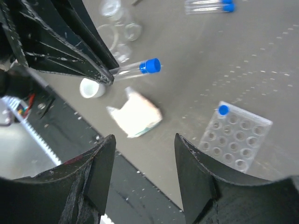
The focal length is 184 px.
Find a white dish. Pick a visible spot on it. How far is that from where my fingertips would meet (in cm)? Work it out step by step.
Where the fingertips would meet: pixel (144, 138), depth ≈ 14.9 cm
White dish: pixel (91, 88), depth ≈ 38.5 cm
Ahead = object depth - fingertip depth = 38.5 - 14.9 = 23.6 cm
Right of the fingertips ≈ -11.9 cm
Down from the fingertips ≈ -7.4 cm
Total distance = √(ahead² + right² + down²) = √(23.6² + (-11.9)² + (-7.4)²) = 27.4 cm
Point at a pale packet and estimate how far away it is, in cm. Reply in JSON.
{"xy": [135, 115], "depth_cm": 33.6}
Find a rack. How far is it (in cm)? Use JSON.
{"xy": [236, 137], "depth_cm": 29.9}
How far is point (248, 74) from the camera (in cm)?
30.2
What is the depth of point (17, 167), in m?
0.481
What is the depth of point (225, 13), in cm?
32.6
